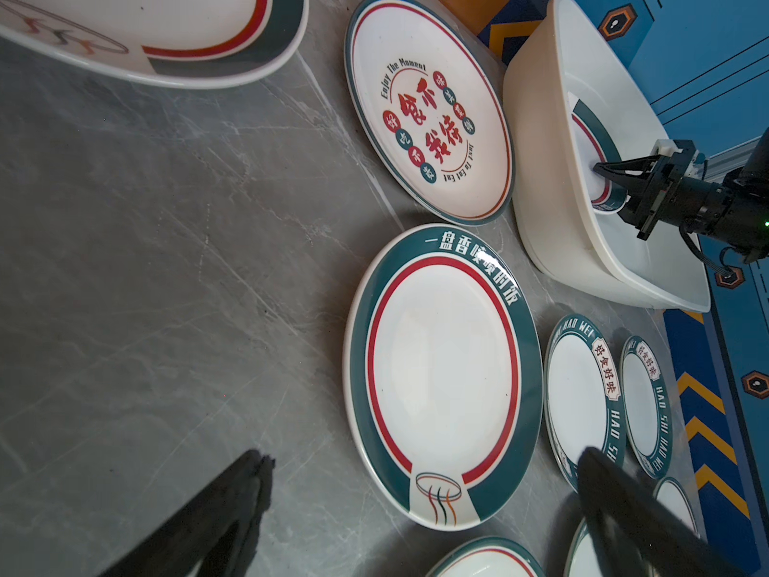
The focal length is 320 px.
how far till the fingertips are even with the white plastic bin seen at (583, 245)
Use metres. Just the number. 0.22
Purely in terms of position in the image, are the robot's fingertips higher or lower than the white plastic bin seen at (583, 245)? lower
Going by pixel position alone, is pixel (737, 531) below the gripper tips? yes
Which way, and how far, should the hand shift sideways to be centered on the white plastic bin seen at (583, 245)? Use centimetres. right 15
